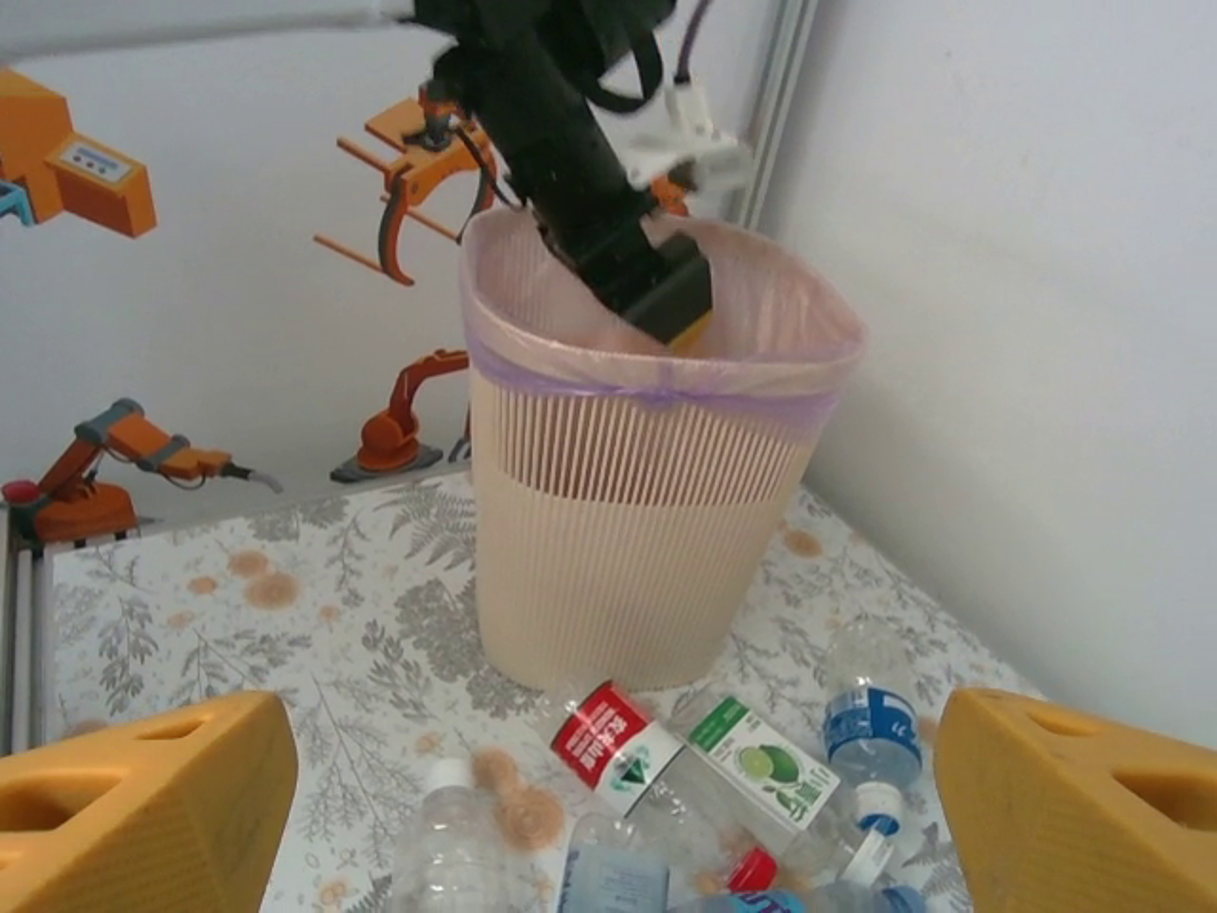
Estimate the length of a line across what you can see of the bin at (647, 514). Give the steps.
Real size ≈ 21.3 cm
Opposite edges: (474, 445), (813, 452)
Size in pixels = √((813 − 474)² + (452 − 445)²) = 339 px
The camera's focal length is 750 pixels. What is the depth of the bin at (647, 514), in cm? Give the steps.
Depth = focal length × real size / size in pixels = 750 × 21.3 / 339 = 47.1 cm
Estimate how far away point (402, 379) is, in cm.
77.3
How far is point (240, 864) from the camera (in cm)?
8.3
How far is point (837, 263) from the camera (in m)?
0.829
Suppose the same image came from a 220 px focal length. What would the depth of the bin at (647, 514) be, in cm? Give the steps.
Depth = focal length × real size / size in pixels = 220 × 21.3 / 339 = 13.8 cm
